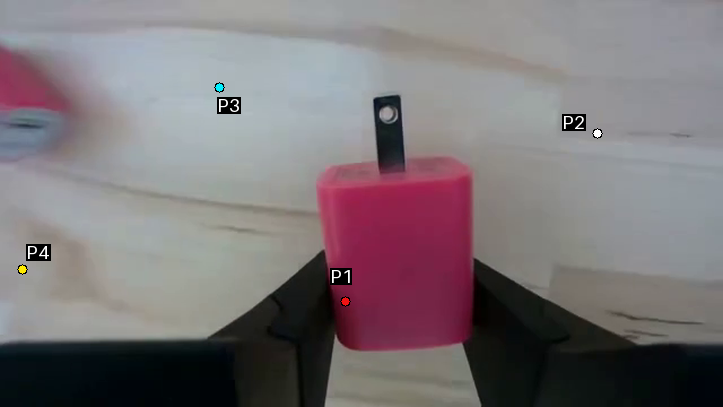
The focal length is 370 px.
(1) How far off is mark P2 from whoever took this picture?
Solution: 123 mm
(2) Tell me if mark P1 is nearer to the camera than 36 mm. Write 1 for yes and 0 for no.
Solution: 0
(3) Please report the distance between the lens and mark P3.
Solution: 136 mm
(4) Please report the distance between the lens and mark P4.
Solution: 156 mm
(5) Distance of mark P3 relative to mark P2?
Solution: 135 mm
